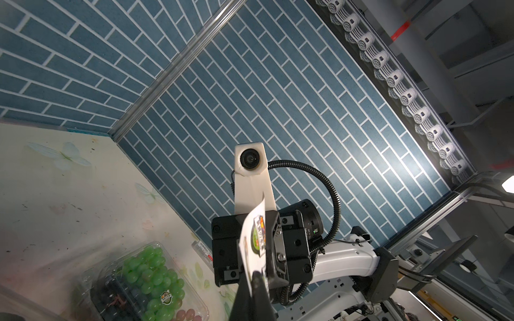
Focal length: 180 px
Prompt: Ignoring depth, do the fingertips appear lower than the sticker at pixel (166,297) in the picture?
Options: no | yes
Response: no

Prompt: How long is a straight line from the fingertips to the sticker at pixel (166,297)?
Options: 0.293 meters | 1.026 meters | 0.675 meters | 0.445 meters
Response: 0.293 meters

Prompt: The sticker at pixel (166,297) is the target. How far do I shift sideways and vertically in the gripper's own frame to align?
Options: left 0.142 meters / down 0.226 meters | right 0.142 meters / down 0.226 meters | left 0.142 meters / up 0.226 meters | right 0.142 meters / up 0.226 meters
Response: left 0.142 meters / down 0.226 meters

